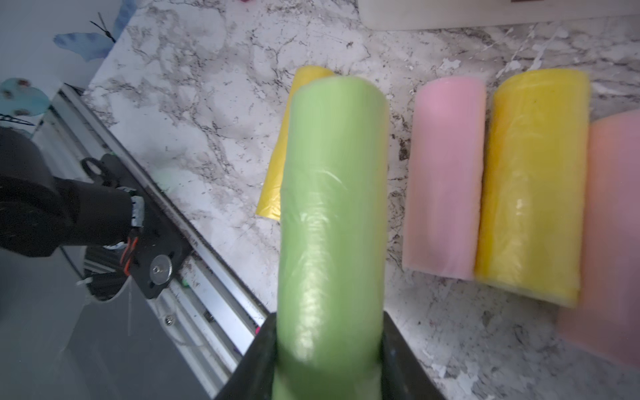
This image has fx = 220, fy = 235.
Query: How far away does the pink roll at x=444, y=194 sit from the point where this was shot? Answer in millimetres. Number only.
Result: 146
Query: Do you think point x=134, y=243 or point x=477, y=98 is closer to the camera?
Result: point x=477, y=98
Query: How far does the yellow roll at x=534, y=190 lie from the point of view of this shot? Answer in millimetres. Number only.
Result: 133
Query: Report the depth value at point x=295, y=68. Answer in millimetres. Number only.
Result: 252
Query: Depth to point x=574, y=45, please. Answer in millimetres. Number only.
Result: 178
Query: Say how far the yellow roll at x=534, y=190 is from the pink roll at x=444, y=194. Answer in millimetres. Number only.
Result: 48
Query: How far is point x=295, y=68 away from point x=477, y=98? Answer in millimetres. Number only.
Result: 183
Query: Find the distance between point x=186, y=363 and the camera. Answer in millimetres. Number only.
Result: 225
